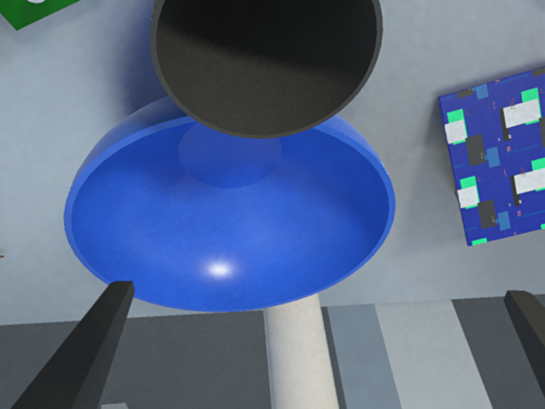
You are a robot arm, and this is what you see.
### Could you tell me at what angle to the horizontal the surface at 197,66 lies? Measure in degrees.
roughly 88 degrees

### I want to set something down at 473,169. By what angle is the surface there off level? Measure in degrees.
roughly 34 degrees

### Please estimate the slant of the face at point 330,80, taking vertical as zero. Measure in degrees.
roughly 1 degree

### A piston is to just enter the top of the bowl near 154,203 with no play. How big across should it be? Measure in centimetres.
roughly 23.9 centimeters

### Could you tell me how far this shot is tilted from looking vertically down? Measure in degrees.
roughly 51 degrees

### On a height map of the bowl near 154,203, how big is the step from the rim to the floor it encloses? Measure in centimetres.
roughly 9.3 centimeters

